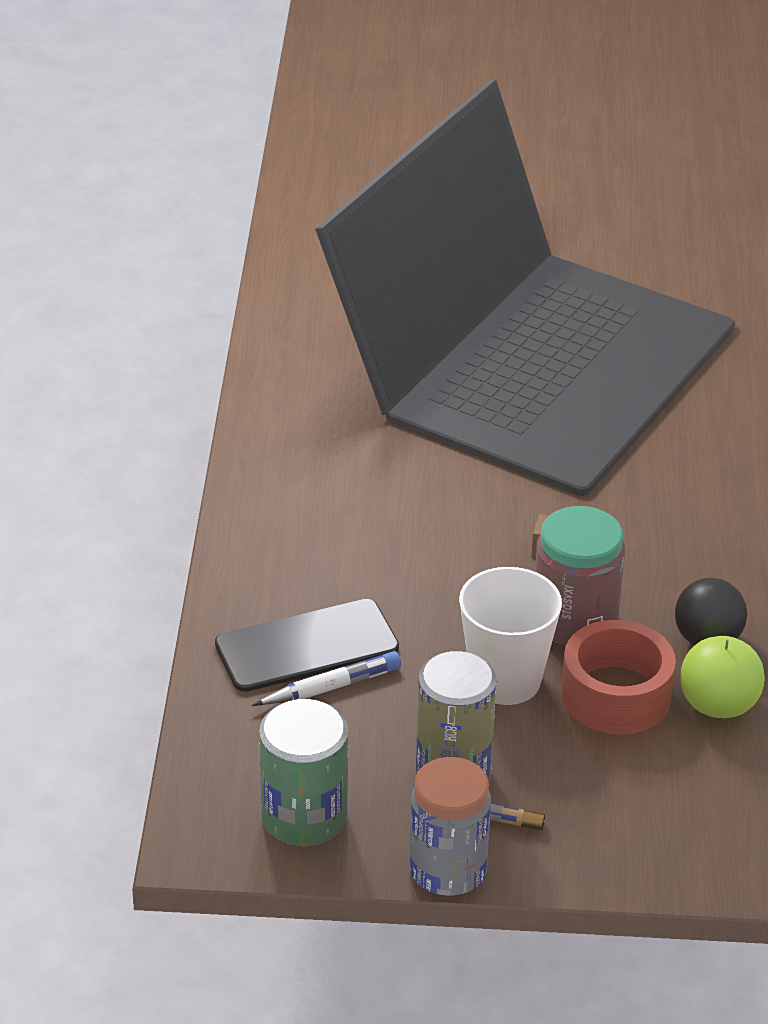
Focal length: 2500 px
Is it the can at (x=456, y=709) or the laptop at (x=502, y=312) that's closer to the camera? the can
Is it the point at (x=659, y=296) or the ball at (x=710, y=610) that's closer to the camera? the ball at (x=710, y=610)
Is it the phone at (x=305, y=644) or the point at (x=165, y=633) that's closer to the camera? the phone at (x=305, y=644)
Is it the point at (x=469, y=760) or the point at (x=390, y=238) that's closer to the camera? the point at (x=469, y=760)
